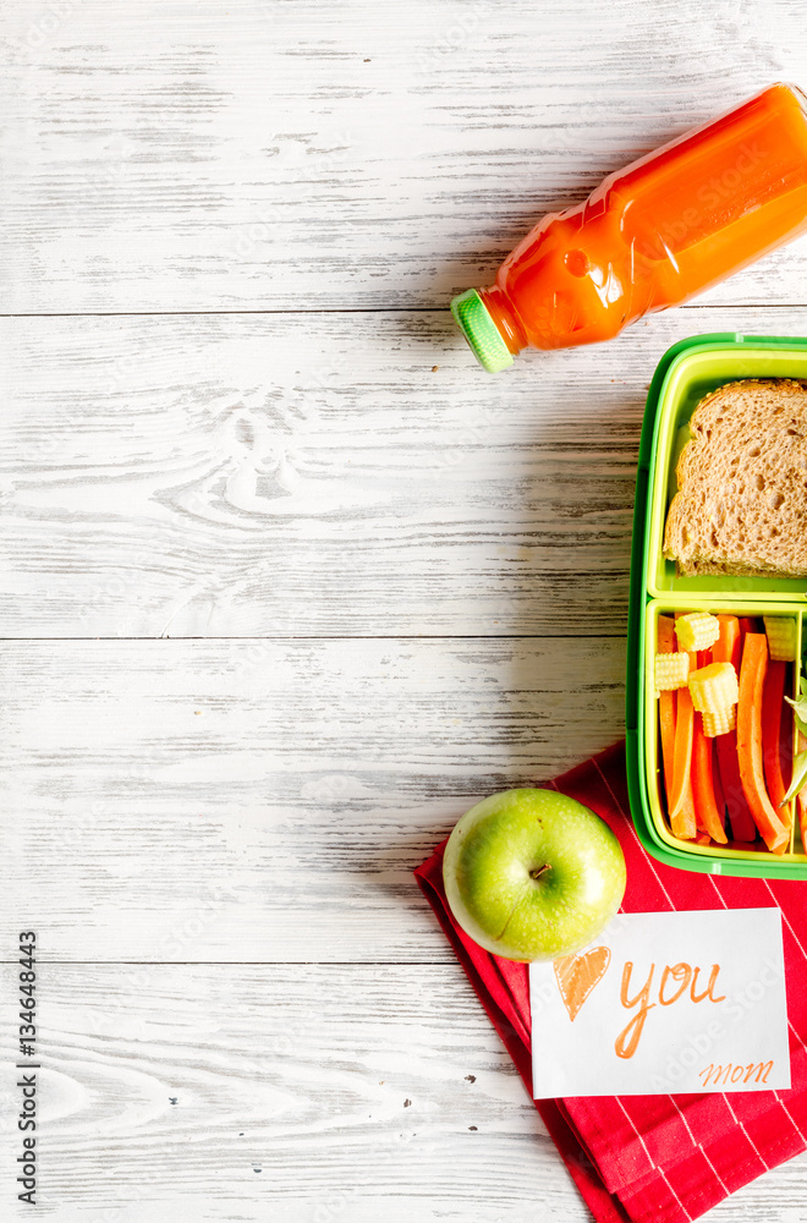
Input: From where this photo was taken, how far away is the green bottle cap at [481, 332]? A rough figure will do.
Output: 493 mm.
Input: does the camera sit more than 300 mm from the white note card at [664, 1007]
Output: Yes.
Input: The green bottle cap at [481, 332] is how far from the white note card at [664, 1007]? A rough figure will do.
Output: About 306 mm apart.
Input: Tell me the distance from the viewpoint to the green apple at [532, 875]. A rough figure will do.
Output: Estimated at 484 mm.
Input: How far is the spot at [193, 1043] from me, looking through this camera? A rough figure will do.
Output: It's roughly 541 mm from the lens.
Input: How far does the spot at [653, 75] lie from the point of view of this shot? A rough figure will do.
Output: It's roughly 529 mm from the lens.
